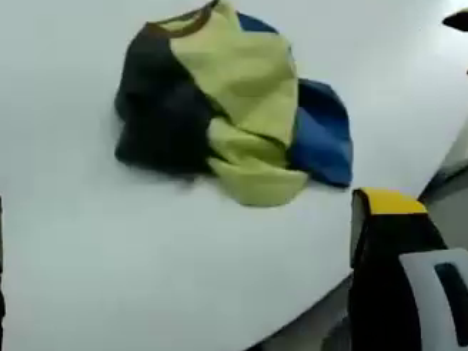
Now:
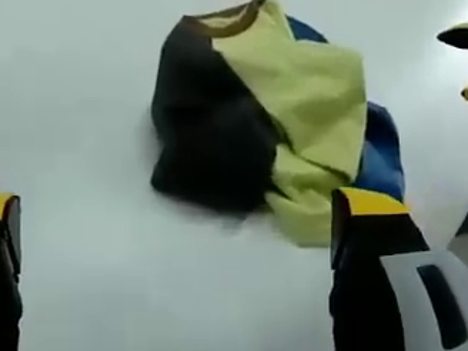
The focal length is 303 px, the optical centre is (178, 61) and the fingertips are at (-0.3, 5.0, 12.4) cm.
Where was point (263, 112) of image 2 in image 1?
[199, 92]
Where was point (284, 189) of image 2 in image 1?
[223, 154]
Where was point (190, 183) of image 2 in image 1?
[142, 153]
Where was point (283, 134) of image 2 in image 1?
[219, 109]
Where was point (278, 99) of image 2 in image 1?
[215, 81]
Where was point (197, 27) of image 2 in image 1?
[158, 31]
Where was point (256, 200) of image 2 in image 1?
[200, 166]
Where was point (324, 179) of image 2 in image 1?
[261, 145]
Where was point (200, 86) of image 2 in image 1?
[153, 78]
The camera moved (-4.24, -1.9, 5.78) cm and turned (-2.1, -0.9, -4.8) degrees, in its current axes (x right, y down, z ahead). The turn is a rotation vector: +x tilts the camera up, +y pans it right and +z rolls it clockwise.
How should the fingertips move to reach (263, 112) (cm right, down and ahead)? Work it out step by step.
Match in image 1: (199, 92)
Lens distortion: small
With the camera's turn undone = (199, 92) rotated by (2.1, 0.9, 4.8) degrees = (202, 83)
Parallax in x = 202 - 263 = -61 px
Pixels from centre = 202 - 178 = 24 px
Depth = (focal length · move right - pixels from centre · move ahead) / parallax = (303 · (-4.24) - 24 · 5.78) / (-61) = (-1284.72 - 138.72) / (-61) = -1423.44 / (-61) = 23.3 cm
Right of the camera ≈ 6.8 cm
Down from the camera ≈ 4.0 cm
From the fingertips = (right, down, depth) - fingertips = (6.8, 4.0, 23.3) - (-0.3, 5.0, 12.4) = (7.1, -1.0, 10.9) cm
Between the fingers? no
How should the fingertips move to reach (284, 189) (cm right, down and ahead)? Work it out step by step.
Match in image 1: (223, 154)
Lens distortion: too large to triangulate
Depth by eye ≈ 20.3 cm
Right of the camera ≈ 8.0 cm
Down from the camera ≈ 9.6 cm
From the fingertips = (right, down, depth) - fingertips = (8.0, 9.6, 20.3) - (-0.3, 5.0, 12.4) = (8.3, 4.6, 7.9) cm
Between the fingers? no
